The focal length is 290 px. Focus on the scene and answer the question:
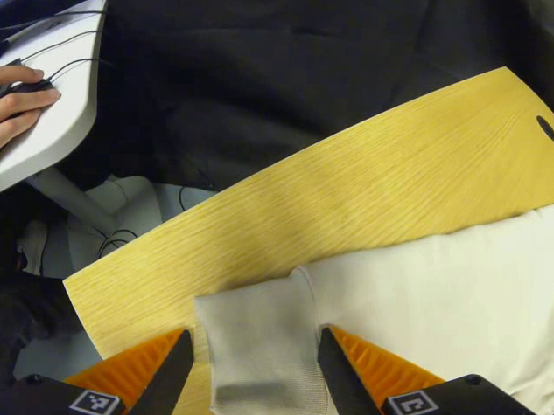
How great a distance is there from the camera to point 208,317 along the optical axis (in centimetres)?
13.7

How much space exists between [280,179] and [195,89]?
0.643m

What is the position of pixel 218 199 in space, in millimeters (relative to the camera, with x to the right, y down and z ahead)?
(-35, -6, 166)

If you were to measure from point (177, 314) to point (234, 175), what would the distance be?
919mm

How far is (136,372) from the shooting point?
0.280 ft

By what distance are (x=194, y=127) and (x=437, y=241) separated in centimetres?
79.9

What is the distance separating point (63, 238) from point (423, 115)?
1.106 metres

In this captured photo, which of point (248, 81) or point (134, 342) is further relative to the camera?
point (248, 81)

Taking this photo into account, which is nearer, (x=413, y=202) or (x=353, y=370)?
(x=353, y=370)

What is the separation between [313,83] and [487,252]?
640 mm

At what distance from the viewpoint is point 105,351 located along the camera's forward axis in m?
0.121

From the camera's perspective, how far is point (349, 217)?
17.4cm

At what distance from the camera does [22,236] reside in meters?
0.704

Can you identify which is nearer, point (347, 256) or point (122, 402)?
point (122, 402)

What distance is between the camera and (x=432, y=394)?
0.203ft

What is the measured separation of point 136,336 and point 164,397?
5.5 cm

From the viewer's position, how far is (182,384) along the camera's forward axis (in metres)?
0.110

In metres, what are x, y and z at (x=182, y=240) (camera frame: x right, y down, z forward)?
(-0.054, 0.021, 0.154)

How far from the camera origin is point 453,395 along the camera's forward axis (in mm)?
58

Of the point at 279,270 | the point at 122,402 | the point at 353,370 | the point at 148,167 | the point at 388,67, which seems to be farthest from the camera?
the point at 148,167

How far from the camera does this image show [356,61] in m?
0.578

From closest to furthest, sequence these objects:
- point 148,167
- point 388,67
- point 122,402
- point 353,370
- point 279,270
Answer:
point 122,402
point 353,370
point 279,270
point 388,67
point 148,167

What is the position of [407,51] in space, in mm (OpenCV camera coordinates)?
(313, -427, 516)
